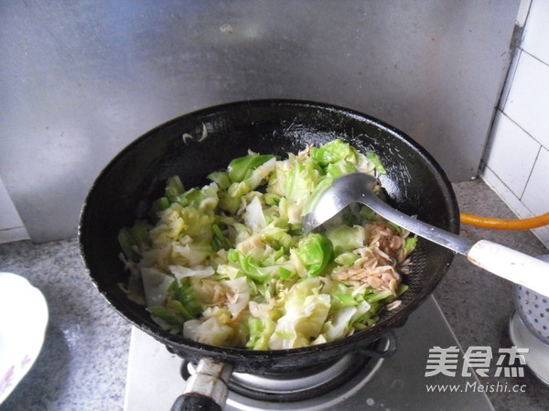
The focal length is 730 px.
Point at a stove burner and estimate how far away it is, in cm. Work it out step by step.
Pixel: (306, 377)
Edges: (183, 377), (393, 350)
Size in pixels = sqrt((393 - 183)^2 + (377 - 350)^2) = 212 px
Real size ≈ 17.3 cm
Depth = focal length * real size / size in pixels = 730 * 17.3 / 212 = 59.6 cm
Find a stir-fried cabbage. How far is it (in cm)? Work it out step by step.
Pixel: (264, 255)
Edges: (124, 264), (413, 244)
Size in pixels = sqrt((413 - 124)^2 + (264 - 244)^2) = 290 px
Real size ≈ 24.3 cm
Depth = focal length * real size / size in pixels = 730 * 24.3 / 290 = 61.2 cm
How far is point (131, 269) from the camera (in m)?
0.608
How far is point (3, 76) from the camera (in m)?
0.669
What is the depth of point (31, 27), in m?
0.649
